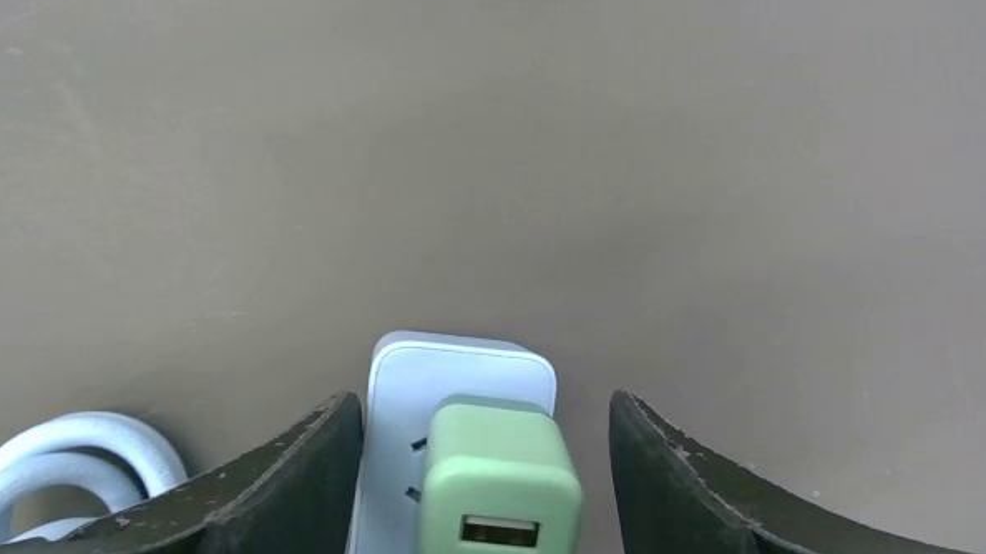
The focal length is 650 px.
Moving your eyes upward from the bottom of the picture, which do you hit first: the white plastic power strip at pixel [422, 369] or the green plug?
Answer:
the green plug
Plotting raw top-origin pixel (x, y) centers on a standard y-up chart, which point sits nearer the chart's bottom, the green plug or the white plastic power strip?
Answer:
the white plastic power strip
